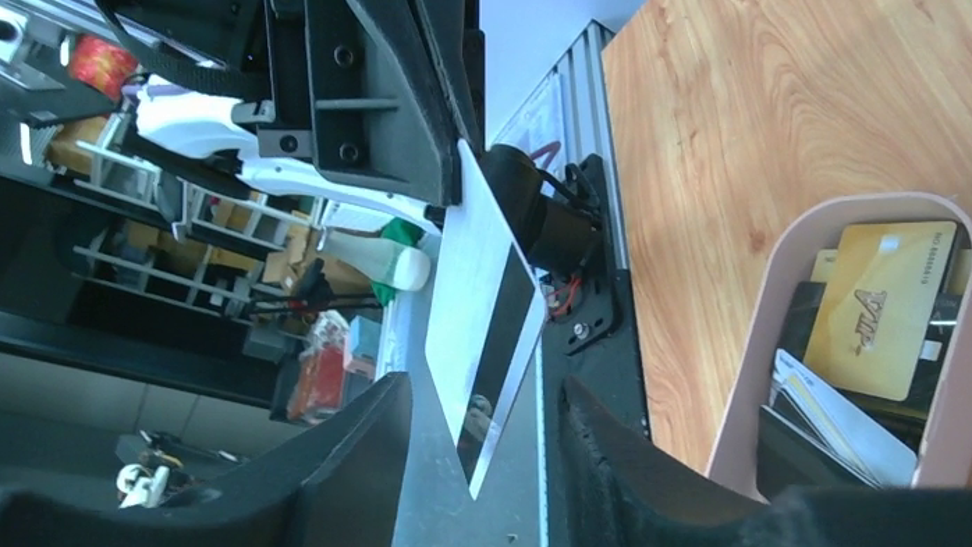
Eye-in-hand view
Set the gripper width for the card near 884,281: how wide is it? 0.050m
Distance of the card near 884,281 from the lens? 0.286m
